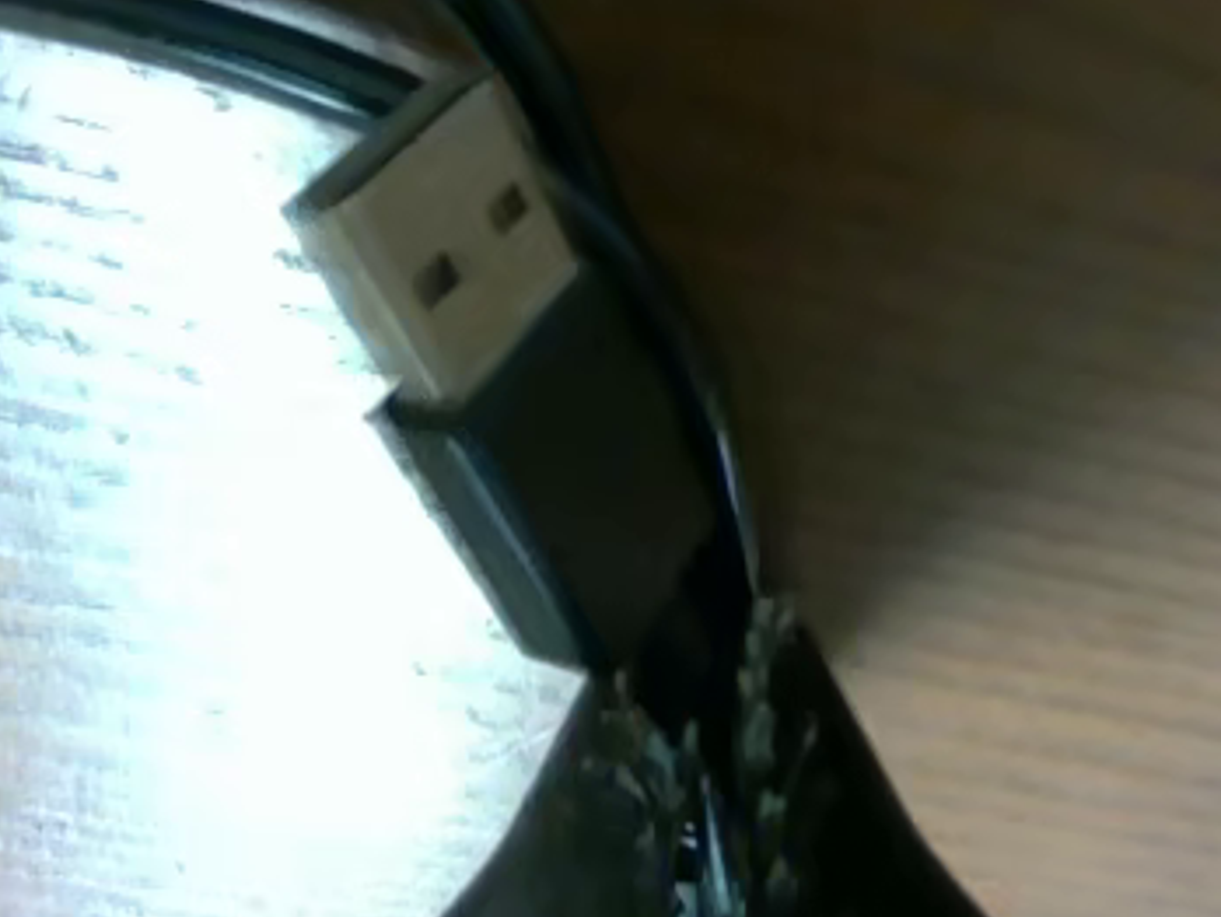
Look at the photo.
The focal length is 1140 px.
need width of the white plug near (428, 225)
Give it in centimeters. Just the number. 1.4
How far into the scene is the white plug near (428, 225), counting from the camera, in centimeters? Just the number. 6.5
